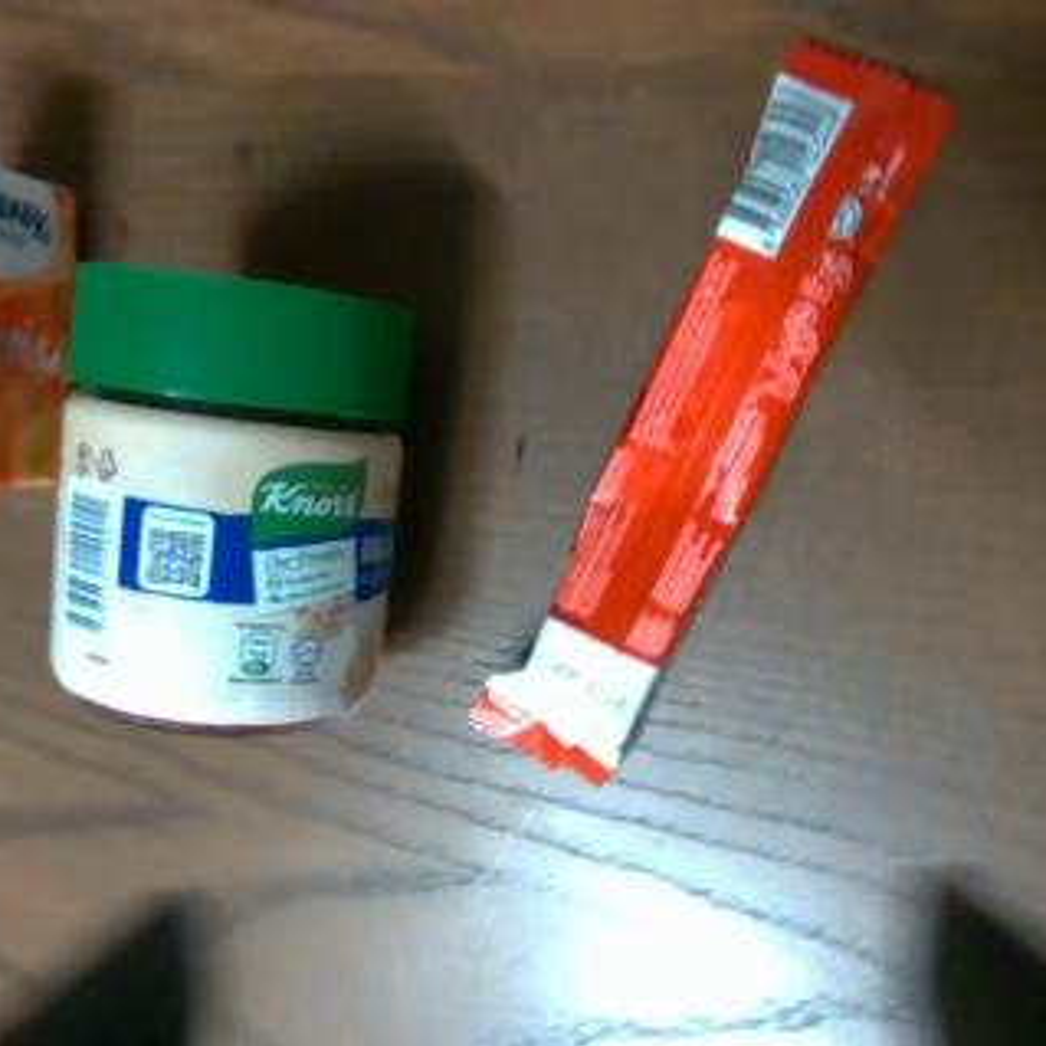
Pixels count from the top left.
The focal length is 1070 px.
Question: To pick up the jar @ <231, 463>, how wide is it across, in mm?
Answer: Roughly 61 millimeters

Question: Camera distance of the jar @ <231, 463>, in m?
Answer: Roughly 0.187 meters

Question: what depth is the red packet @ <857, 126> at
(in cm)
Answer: Roughly 20.0 centimeters

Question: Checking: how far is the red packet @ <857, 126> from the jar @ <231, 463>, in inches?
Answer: Roughly 5.2 inches

